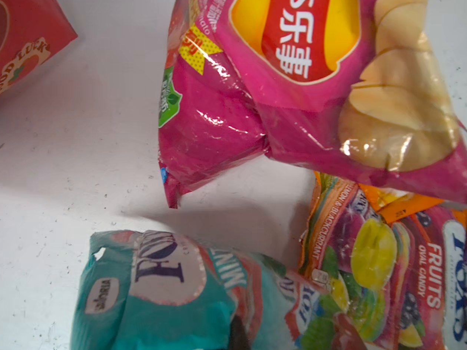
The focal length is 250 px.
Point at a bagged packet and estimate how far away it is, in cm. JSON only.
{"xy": [392, 271], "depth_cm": 18.6}
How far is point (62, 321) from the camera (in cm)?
18.8
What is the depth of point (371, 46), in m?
0.13
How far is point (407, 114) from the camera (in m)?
0.12
